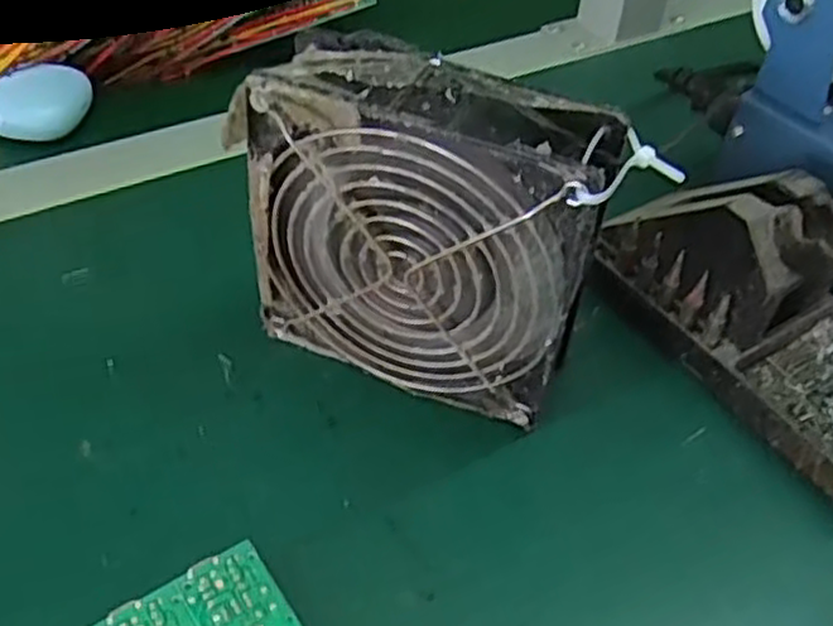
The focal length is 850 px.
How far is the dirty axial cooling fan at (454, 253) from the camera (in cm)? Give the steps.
Opposite edges: (222, 136), (683, 181)
True size ≈ 16.9 cm
Apparent size = sqrt((683 - 222)^2 + (181 - 136)^2) = 463 px
Depth = focal length * true size / apparent size = 850 * 16.9 / 463 = 31.0 cm
